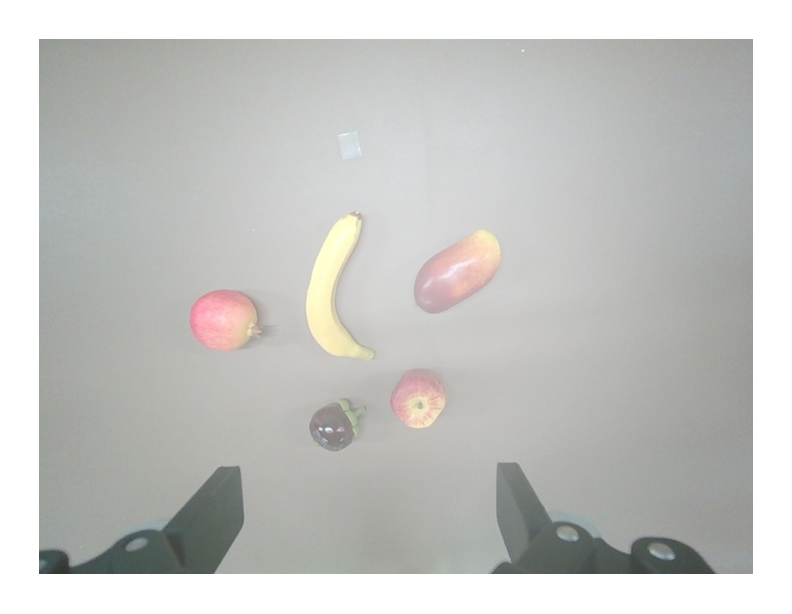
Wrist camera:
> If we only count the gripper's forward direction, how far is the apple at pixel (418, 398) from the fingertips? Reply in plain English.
Looks like 363 mm.
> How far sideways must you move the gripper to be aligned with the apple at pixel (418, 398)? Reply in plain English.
33 mm to the right to line up with the apple at pixel (418, 398).
